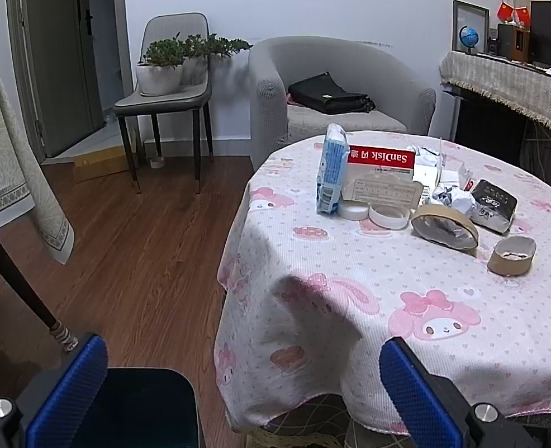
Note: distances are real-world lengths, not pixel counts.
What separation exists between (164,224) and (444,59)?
1.67 metres

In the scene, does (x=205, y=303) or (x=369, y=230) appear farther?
(x=205, y=303)

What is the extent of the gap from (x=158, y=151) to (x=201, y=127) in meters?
0.28

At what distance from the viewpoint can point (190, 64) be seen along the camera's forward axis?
1.51 metres

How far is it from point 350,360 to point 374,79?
1462 millimetres

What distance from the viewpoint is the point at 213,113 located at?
1.81 m

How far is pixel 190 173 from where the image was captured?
5.646 ft

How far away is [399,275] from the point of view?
24.9cm

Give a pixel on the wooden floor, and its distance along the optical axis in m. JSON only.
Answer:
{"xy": [143, 273], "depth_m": 1.041}

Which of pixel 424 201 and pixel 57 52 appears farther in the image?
pixel 57 52

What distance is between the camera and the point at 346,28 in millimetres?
1548

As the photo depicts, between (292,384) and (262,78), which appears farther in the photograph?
(262,78)

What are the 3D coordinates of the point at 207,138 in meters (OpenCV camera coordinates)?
(-0.360, -0.462, 1.793)

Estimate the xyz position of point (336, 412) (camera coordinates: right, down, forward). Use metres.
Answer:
(0.076, 0.217, 0.353)

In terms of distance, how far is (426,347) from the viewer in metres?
0.19

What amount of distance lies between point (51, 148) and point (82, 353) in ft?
8.51

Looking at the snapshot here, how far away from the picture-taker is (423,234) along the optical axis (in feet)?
0.96

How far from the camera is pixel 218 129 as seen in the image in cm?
185.7

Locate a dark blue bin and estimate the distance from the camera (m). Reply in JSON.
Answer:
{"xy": [154, 440], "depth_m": 0.541}
